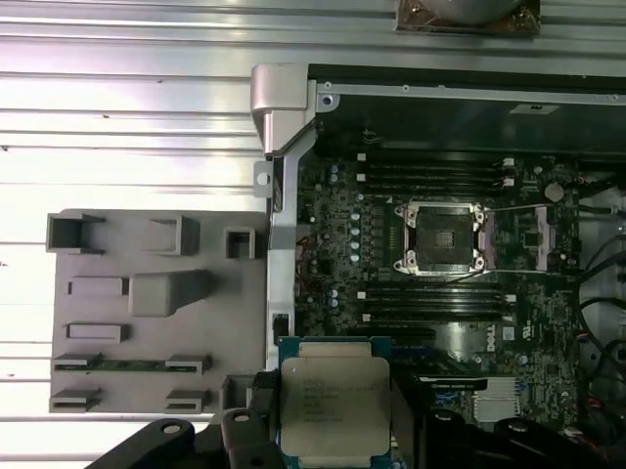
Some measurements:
### From the camera, how far is the case wall @ x=279, y=186? Reply in plain English.
The picture puts the case wall @ x=279, y=186 at a depth of 25.8 centimetres.

### What distance separates the case wall @ x=279, y=186 from the surface at x=528, y=182? Reply in plain English.
The case wall @ x=279, y=186 and the surface at x=528, y=182 are 28.7 centimetres apart.

### The surface at x=218, y=92 is how far from the camera? Reply in plain English.
The depth of the surface at x=218, y=92 is 41.4 centimetres.

### please estimate depth for the surface at x=76, y=292
Reply in plain English.
The picture puts the surface at x=76, y=292 at a depth of 38.4 centimetres.

### What is the direct line distance between the surface at x=82, y=292 and the surface at x=167, y=362? Reply in plain English.
The segment joining the surface at x=82, y=292 and the surface at x=167, y=362 has a length of 11.2 centimetres.

### Estimate how far from the lens the surface at x=408, y=205 is. Reply in plain English.
The distance from the camera to the surface at x=408, y=205 is 39.4 centimetres.

### Need depth of the surface at x=82, y=292 from the camera. Reply in plain English.
From the viewpoint of this photo, the surface at x=82, y=292 is 38.4 centimetres away.

